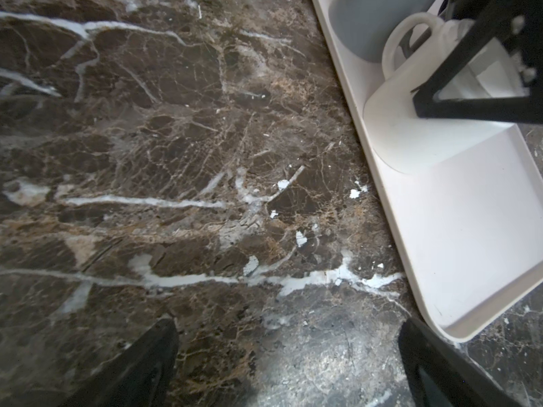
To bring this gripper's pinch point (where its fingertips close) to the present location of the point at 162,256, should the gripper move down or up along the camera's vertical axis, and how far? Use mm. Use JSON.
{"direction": "up", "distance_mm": 23}

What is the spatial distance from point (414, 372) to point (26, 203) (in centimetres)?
18.8

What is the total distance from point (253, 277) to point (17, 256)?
0.11m

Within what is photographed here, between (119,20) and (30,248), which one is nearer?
(30,248)

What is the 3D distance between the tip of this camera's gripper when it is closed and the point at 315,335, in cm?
6.5

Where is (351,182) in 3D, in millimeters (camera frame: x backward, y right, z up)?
(-188, 68, 16)

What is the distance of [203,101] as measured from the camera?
0.17m

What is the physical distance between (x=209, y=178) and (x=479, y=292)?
0.26 m

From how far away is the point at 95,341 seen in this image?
11.5 cm

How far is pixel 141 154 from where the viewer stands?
144 millimetres

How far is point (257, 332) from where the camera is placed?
13.7cm

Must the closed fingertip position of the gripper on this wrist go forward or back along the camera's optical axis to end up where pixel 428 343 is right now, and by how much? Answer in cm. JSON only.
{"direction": "back", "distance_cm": 2.0}

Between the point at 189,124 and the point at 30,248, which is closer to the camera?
the point at 30,248

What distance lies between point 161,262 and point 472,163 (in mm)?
324

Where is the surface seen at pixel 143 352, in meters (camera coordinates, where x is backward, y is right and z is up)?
(-0.078, -0.042, -0.046)

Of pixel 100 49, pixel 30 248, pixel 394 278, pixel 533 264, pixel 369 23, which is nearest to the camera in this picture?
pixel 30 248

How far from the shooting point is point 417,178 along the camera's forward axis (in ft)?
0.69

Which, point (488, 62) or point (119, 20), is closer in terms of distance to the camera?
point (488, 62)

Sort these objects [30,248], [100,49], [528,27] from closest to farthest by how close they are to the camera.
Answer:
[528,27]
[30,248]
[100,49]

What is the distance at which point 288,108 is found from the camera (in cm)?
18.8

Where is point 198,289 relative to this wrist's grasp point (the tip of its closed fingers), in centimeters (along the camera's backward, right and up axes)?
(-4.0, -4.7, 0.5)

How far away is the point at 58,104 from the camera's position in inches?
5.44

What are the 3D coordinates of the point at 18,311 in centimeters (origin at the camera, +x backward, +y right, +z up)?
(-11.1, -11.4, -4.6)

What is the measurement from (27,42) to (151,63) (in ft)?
0.20

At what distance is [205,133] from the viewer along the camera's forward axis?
0.16m

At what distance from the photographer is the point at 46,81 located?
14.0cm

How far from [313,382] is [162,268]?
0.365ft
